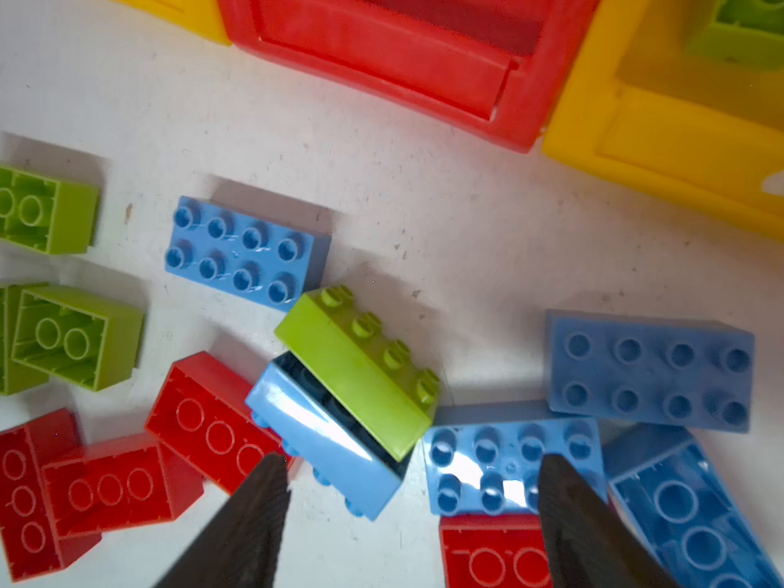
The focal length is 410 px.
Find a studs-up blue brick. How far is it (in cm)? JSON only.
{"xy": [646, 371], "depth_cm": 13.9}
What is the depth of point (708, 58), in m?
0.149
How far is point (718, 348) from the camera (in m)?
0.135
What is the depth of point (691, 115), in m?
0.112
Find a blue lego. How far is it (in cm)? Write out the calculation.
Position in the image: (290, 401)
Edges: (260, 379), (392, 495)
Apparent size = √((392 - 260)² + (495 - 379)²) = 176 px
Real size ≈ 6.2 cm
Depth = focal length · real size / apparent size = 410 · 6.2 / 176 = 14.4 cm
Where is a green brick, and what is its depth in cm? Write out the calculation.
Position in the image: (334, 338)
Edges: (298, 299), (427, 428)
Apparent size = √((427 - 298)² + (428 - 299)²) = 182 px
Real size ≈ 6.4 cm
Depth = focal length · real size / apparent size = 410 · 6.4 / 182 = 14.4 cm
